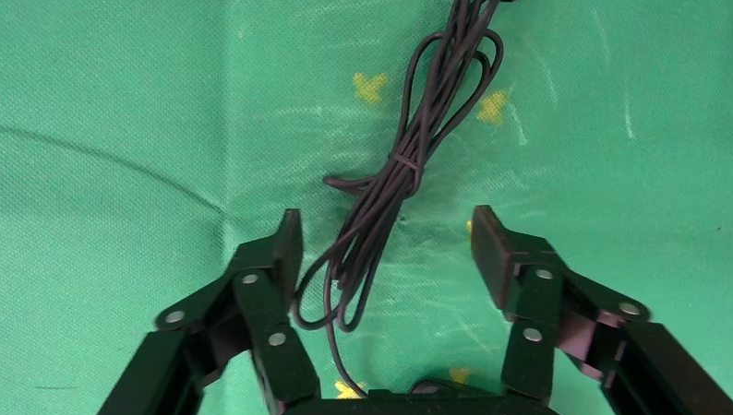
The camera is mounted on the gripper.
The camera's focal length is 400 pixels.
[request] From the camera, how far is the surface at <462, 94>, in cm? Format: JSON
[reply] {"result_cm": 17.7}
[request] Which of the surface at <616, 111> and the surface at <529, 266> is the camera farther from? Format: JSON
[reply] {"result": "surface at <616, 111>"}
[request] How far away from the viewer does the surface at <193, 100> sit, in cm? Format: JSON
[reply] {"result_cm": 16.0}
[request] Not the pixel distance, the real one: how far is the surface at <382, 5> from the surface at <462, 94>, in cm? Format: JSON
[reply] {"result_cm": 5.0}
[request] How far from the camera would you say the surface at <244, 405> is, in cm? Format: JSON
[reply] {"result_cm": 19.6}
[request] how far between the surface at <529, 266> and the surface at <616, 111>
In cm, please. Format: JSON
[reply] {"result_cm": 11.9}
